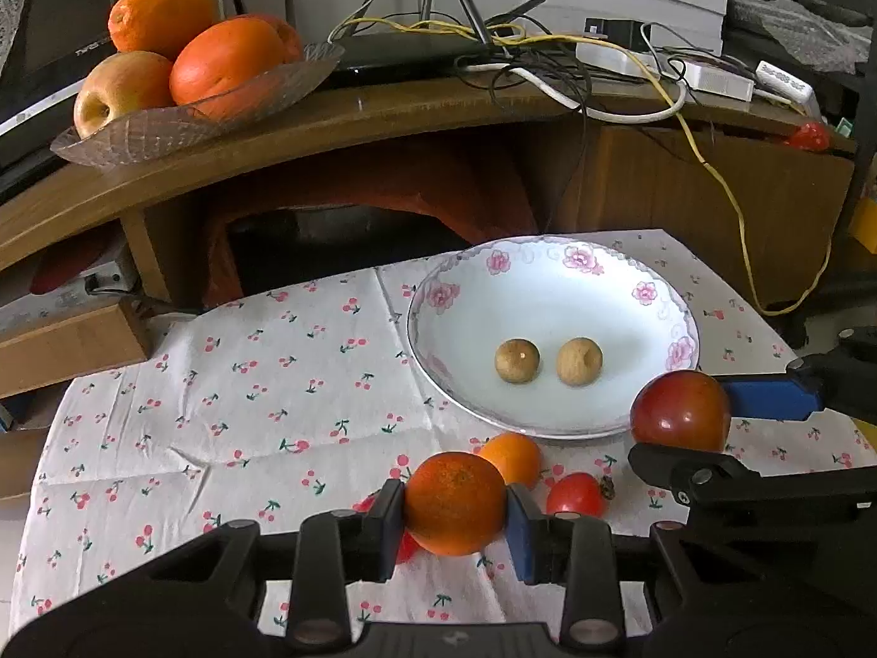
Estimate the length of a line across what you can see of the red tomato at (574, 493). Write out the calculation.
Actual span ≈ 2.7 cm
Endpoints: (549, 492), (605, 495)
Span in the image = sqrt((605 - 549)^2 + (495 - 492)^2) = 56 px
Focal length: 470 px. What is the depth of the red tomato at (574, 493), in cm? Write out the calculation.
Distance from the camera = focal length * actual span / span in the image = 470 * 2.7 / 56 = 22.7 cm
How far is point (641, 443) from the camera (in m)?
0.17
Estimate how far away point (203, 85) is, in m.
0.22
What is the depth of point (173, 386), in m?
0.30
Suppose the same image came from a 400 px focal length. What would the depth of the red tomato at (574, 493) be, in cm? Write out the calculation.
Distance from the camera = focal length * actual span / span in the image = 400 * 2.7 / 56 = 19.3 cm
